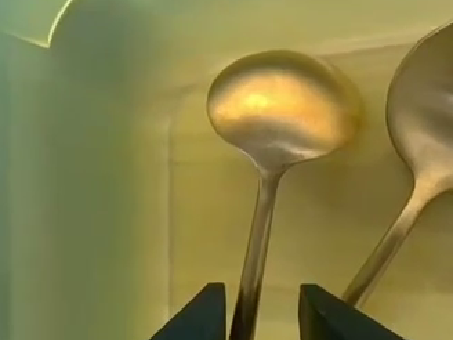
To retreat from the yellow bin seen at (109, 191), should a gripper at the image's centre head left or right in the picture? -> right
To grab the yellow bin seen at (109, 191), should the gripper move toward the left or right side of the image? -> left
